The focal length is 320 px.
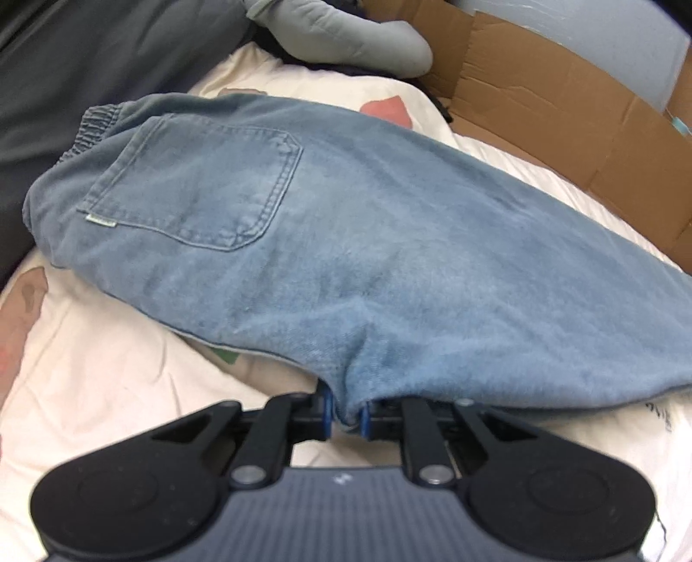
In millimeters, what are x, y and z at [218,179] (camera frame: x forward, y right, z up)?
(177, -79, 81)

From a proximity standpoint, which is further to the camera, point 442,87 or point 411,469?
point 442,87

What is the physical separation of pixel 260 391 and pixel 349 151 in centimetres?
15.8

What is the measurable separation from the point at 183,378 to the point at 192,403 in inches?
0.60

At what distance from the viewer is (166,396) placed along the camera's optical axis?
141 millimetres

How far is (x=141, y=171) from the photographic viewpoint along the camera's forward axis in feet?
0.565

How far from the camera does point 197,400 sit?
0.141m

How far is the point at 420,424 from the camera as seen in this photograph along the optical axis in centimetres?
8.3

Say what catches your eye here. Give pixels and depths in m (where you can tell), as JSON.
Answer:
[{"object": "jeans", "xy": [389, 242]}, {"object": "bed", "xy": [108, 389], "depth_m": 0.143}]

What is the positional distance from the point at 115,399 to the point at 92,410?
0.069 ft

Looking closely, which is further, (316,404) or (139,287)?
(139,287)

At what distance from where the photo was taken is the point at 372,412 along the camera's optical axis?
10.2cm

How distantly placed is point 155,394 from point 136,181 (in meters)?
0.139

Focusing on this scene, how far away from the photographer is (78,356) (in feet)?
0.503

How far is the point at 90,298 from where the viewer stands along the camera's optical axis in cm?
17.9

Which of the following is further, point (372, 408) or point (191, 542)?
point (372, 408)

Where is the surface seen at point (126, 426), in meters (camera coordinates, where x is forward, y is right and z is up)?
(0.130, -0.114, -0.061)

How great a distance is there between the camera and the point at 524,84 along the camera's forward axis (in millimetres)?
372
